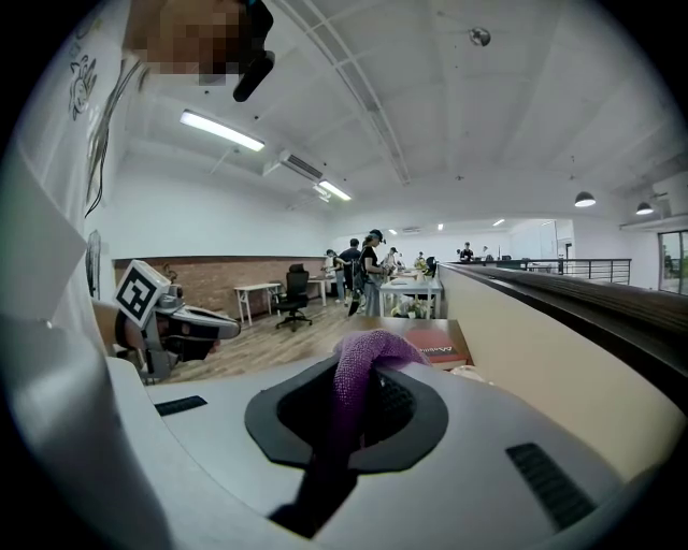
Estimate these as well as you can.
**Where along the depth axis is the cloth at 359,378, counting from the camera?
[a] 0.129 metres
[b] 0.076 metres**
b

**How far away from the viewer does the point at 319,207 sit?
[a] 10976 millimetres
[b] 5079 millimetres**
b

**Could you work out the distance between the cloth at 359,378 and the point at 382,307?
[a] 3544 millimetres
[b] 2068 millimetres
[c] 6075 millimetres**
b

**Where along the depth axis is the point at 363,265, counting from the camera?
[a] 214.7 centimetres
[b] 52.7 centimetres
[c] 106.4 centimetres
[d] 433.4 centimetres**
a

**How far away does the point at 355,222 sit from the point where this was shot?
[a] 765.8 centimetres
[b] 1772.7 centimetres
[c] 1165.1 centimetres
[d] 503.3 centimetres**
d

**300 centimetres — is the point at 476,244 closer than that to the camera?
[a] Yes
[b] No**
b

